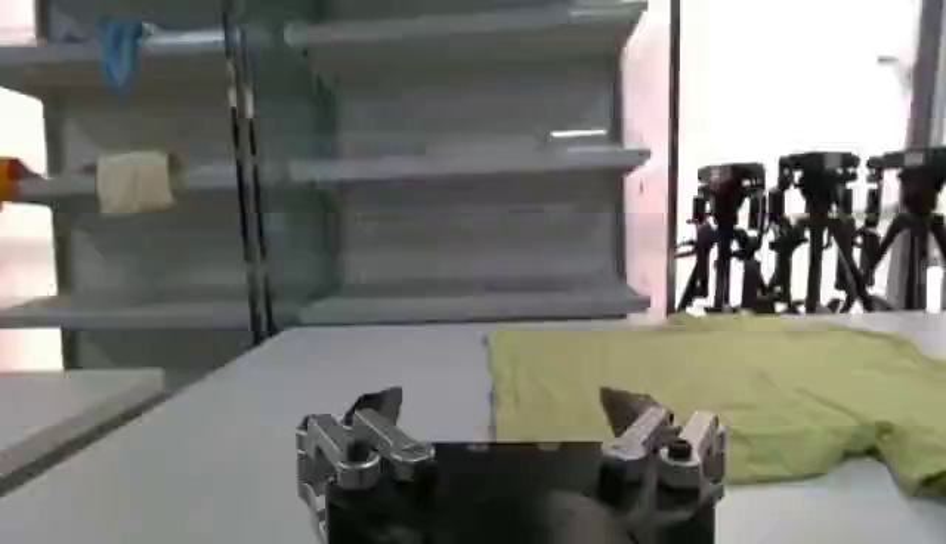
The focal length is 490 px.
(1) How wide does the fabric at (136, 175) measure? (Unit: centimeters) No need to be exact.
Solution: 19cm.
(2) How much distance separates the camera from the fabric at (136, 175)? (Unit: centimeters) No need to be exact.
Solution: 122cm.
